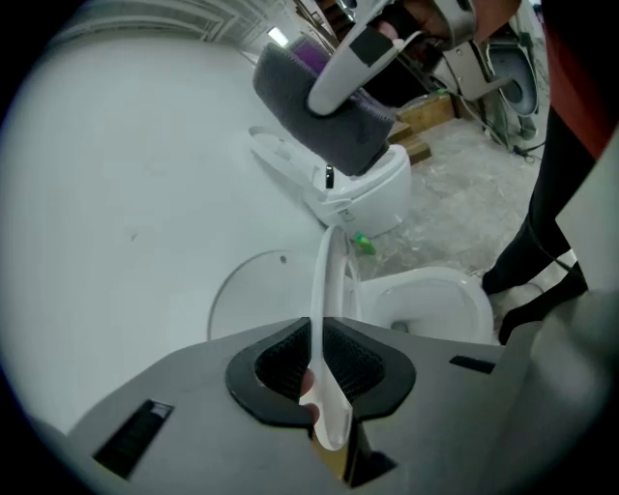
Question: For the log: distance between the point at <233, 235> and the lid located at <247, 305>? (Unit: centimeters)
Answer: About 33.3 centimeters.

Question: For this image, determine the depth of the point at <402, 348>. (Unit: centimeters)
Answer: About 5.9 centimeters.

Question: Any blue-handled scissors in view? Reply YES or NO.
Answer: NO.

